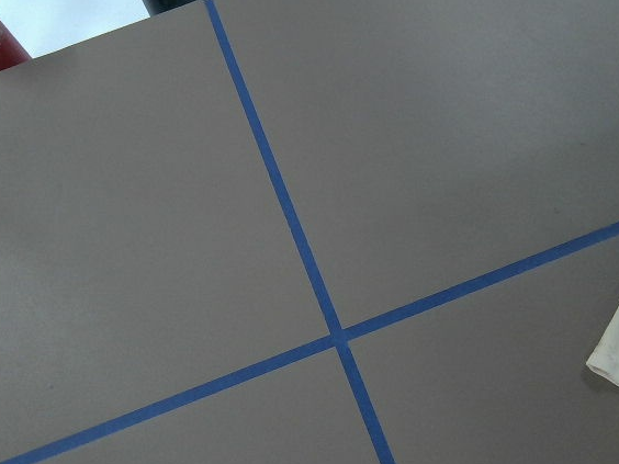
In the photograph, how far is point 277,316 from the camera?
0.41 metres

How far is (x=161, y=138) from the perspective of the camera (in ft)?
1.62

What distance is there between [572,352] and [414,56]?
0.30m

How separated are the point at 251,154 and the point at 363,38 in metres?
0.17

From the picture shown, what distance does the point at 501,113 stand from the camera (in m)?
0.46

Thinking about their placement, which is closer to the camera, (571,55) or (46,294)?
(46,294)

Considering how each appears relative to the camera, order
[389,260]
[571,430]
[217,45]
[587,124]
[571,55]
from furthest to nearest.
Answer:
[217,45], [571,55], [587,124], [389,260], [571,430]

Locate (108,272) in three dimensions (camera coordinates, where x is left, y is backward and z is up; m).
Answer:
(0.173, -0.442, -0.035)

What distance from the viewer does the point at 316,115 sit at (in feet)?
1.59

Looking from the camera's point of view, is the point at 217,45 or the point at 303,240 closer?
the point at 303,240

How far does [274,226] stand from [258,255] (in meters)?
0.03

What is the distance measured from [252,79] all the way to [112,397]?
318 millimetres

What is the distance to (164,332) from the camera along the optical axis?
0.41 metres

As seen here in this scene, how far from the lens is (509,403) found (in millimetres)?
365

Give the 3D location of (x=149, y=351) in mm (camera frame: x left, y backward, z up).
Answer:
(128, -410, -96)

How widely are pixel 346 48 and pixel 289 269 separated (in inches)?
9.33

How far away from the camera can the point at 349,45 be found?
0.51 m

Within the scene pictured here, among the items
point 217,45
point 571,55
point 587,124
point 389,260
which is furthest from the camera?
point 217,45

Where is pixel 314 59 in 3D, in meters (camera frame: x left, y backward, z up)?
(-0.005, -0.511, 0.171)

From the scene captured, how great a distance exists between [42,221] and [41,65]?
187 millimetres

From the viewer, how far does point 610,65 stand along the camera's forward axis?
0.47m

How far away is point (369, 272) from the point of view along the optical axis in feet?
1.37

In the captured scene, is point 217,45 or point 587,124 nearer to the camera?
point 587,124
